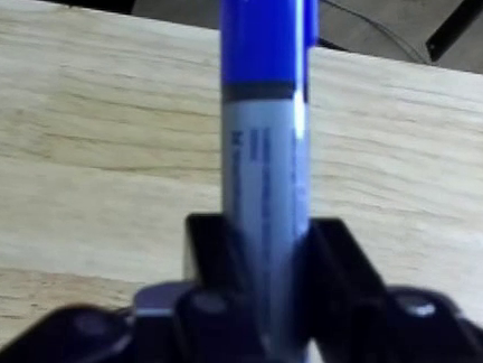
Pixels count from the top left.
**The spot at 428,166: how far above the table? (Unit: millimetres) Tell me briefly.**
Measured up from the table, the spot at 428,166 is at 0 mm.

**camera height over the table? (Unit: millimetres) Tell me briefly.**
The lens's height over the table is 311 mm.

